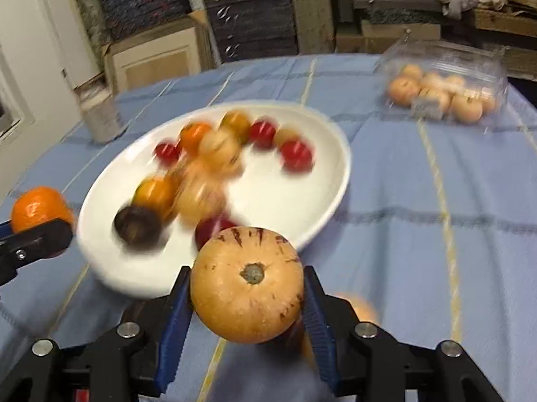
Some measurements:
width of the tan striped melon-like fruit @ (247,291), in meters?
0.043 meters
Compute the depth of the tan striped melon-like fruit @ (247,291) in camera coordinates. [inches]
3.9 inches
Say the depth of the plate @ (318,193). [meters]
0.237 meters
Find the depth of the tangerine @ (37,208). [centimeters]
14.8 centimeters
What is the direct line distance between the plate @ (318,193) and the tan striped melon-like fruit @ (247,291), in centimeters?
15.4 centimeters
